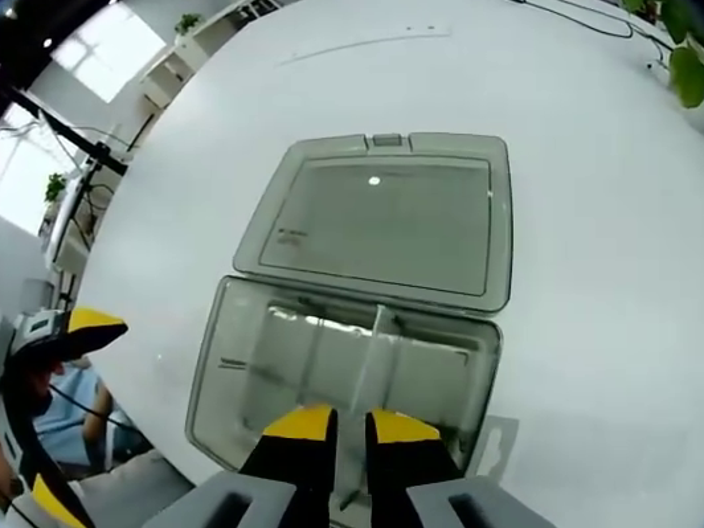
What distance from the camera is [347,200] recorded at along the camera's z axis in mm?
180

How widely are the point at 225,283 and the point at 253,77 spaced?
429mm

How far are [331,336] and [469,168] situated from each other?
139 mm

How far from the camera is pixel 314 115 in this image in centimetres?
27.2

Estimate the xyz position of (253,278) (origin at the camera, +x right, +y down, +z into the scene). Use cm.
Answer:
(-6.0, 0.8, 16.3)

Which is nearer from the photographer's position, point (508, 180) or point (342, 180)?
point (508, 180)

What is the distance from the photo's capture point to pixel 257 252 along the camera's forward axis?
0.591 feet

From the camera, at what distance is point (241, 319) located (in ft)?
0.579

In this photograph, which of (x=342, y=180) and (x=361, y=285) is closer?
(x=361, y=285)

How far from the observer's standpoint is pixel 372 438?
0.081m

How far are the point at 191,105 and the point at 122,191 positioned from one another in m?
0.255

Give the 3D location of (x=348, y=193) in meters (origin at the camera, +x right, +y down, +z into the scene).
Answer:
(-0.002, -0.047, 0.183)

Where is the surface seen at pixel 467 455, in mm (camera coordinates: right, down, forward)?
(47, 77, 87)

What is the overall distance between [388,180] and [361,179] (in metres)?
0.019

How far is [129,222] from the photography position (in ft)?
1.250

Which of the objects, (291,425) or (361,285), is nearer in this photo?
(291,425)

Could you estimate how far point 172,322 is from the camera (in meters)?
0.239

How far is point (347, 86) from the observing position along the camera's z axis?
276mm

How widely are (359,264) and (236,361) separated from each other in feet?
0.361

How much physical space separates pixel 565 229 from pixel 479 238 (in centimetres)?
7.3

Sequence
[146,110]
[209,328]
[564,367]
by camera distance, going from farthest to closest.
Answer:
1. [146,110]
2. [209,328]
3. [564,367]

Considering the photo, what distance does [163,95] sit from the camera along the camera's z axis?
304.2 centimetres

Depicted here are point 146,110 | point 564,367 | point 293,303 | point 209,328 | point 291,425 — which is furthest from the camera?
point 146,110
